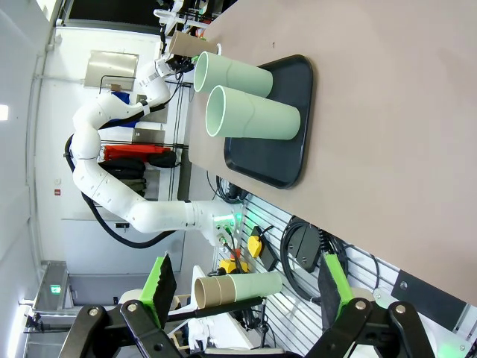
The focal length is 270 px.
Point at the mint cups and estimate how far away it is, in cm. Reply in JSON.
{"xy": [250, 112], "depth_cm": 42.7}
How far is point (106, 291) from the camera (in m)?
4.627
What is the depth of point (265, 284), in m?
0.738
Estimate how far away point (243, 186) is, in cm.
68.1
